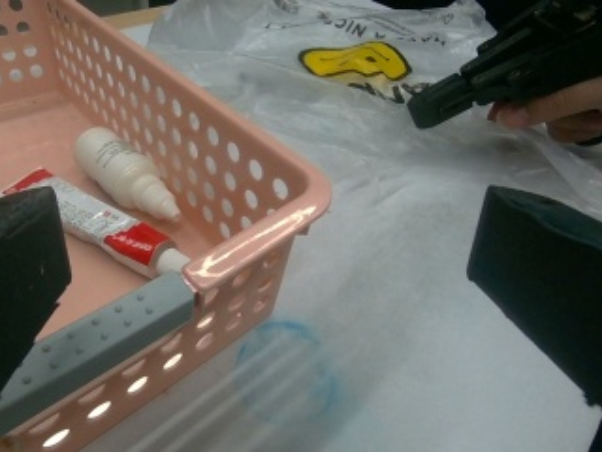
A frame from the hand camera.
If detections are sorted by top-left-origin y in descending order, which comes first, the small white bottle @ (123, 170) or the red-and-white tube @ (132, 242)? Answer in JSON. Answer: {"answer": "the red-and-white tube"}
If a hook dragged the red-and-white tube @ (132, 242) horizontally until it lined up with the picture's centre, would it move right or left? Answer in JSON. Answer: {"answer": "right"}
